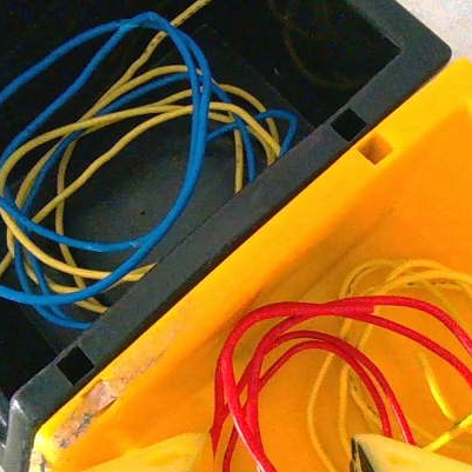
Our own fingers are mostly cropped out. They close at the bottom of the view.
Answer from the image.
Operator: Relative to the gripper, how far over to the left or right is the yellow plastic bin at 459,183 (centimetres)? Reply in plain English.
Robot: The lateral move that lines the hand up with the yellow plastic bin at 459,183 is 5.2 centimetres to the right.
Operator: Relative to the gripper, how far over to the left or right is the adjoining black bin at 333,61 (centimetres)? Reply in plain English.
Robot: The lateral move that lines the hand up with the adjoining black bin at 333,61 is 1.7 centimetres to the right.
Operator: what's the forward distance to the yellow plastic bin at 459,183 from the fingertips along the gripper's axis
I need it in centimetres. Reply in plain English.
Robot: In the gripper's forward direction, the gap from the tips to the yellow plastic bin at 459,183 measures 6.7 centimetres.
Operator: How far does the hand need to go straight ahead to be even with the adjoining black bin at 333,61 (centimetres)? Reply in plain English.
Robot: Depth-wise, along the approach, the adjoining black bin at 333,61 lies in front of the fingers by 9.5 centimetres.
